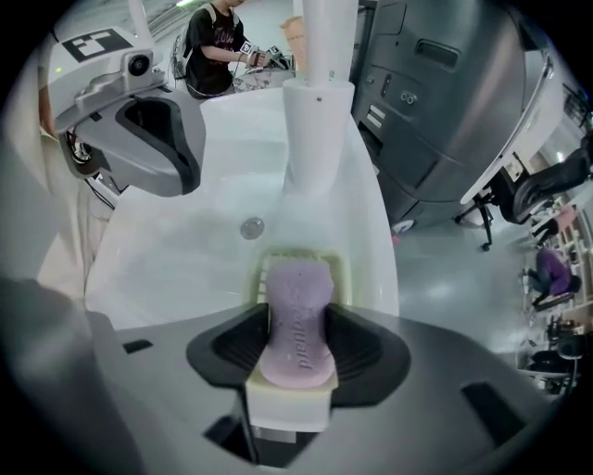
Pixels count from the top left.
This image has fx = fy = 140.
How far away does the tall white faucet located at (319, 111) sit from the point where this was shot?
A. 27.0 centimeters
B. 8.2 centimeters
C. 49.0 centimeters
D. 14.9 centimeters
B
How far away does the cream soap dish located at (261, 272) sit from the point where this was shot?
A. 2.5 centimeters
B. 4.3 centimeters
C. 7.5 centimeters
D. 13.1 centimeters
D
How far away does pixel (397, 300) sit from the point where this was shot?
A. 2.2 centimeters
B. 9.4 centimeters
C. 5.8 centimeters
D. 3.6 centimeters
B
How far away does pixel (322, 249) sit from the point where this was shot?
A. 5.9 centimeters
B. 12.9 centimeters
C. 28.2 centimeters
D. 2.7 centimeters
B
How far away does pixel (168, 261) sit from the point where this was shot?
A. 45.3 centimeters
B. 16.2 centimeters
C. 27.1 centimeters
C
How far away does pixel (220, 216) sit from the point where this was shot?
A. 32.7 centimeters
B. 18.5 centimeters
A
